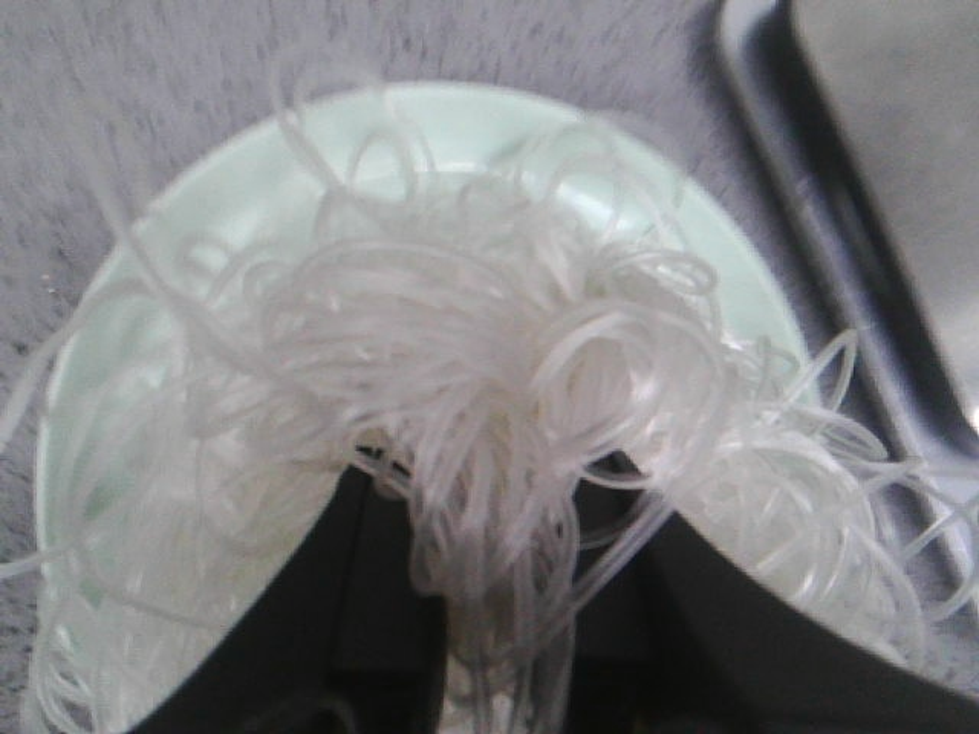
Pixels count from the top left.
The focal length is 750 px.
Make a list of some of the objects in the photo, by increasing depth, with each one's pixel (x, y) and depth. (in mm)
1. light green plate: [251, 185], 185 mm
2. metal tray: [840, 227], 199 mm

